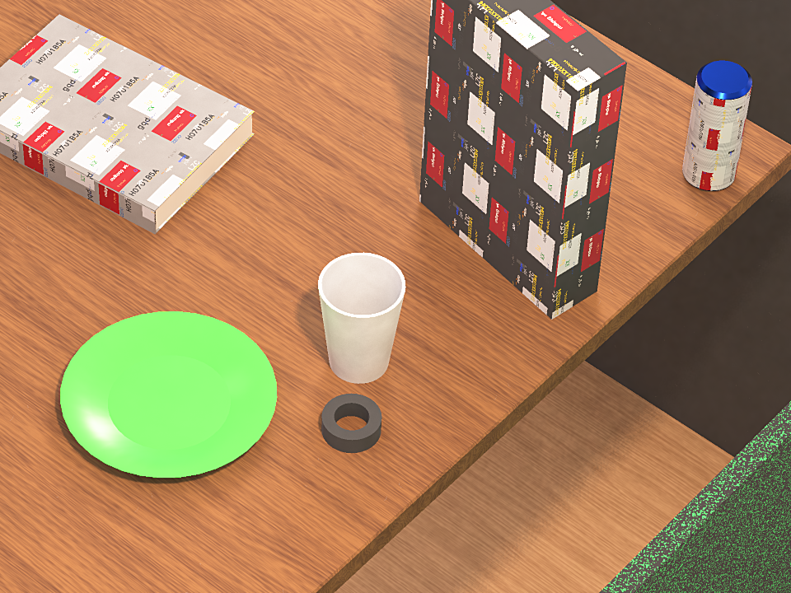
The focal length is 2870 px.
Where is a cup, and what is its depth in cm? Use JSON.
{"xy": [360, 314], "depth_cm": 265.6}
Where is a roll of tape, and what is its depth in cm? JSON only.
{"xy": [350, 436], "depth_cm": 257.8}
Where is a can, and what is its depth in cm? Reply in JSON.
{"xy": [717, 125], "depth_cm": 275.0}
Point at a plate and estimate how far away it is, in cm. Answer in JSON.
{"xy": [168, 394], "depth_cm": 262.2}
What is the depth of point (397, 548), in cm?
357.3
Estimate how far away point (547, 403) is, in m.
3.736
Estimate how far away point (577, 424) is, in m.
3.714
